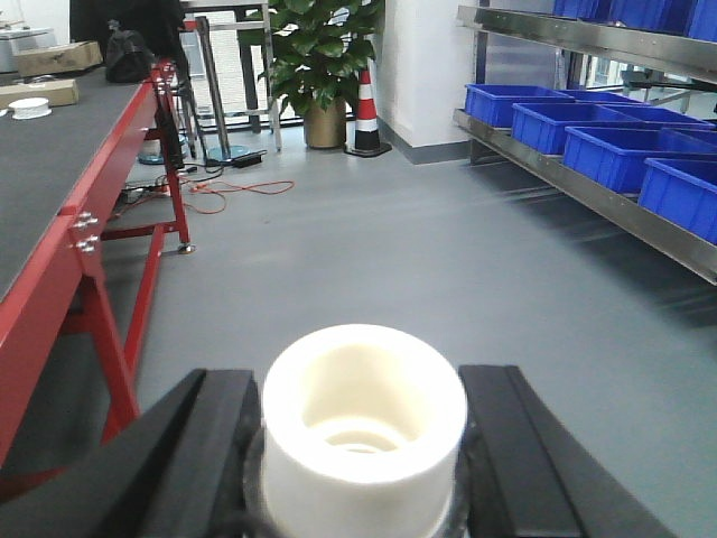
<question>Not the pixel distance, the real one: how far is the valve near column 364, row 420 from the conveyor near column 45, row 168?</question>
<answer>approx. 4.2 ft</answer>
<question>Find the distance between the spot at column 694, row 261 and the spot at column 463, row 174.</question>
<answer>approx. 5.4 ft</answer>
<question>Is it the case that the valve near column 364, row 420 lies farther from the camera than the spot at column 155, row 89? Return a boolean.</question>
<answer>false</answer>
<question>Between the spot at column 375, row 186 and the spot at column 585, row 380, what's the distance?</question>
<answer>approx. 5.5 ft</answer>
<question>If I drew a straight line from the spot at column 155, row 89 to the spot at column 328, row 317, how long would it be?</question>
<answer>approx. 3.5 ft</answer>
